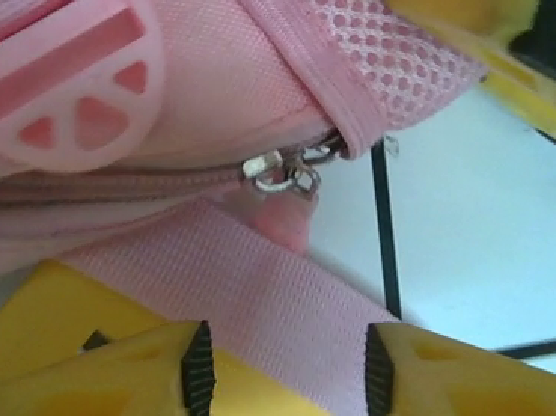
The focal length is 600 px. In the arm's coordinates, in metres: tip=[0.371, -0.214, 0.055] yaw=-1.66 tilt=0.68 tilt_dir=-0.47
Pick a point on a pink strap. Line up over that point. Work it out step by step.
Pink strap: pixel (252, 302)
Going straight down, the gripper lands at: (236, 316)
Offset right in the image: about 0.004 m
Offset up in the image: about 0.003 m
Image right, in the arm's axes = (cos(yaw), sin(yaw)) = (cos(-1.66), sin(-1.66)) = (-0.089, -0.996)
Image up, in the arm's axes = (-sin(yaw), cos(yaw)) = (0.996, -0.089)
Move = offset right * image right + offset up * image up = 0.004 * (-0.089, -0.996) + 0.003 * (0.996, -0.089) = (0.003, -0.004) m
Goal = tip + move = (0.371, -0.214) + (0.003, -0.004) = (0.374, -0.218) m
Length of the move = sqrt(0.003^2 + (-0.004)^2) = 0.005 m
Lined up before the move (within 0.02 m)? 0.005 < 0.02, so yes
